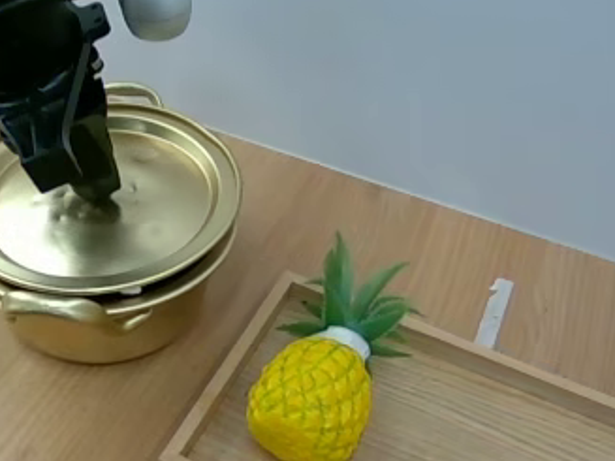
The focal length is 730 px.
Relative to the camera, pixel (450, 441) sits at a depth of 40.5 centimeters.
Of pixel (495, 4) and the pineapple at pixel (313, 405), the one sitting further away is pixel (495, 4).
